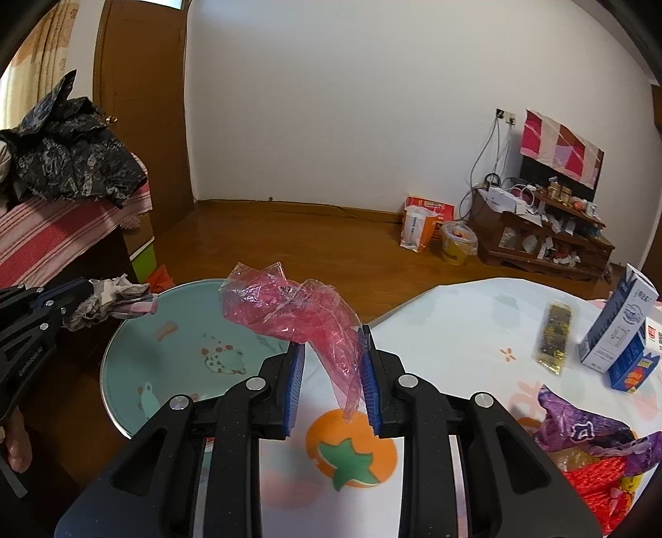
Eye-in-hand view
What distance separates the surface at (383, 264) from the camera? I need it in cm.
147.5 cm
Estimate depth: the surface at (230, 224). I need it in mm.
1840 mm
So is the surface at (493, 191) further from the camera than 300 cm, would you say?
No
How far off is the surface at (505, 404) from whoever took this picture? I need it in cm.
16.1 cm
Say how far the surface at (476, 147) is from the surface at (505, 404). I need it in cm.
193.9 cm
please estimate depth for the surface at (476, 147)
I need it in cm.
149.7 cm
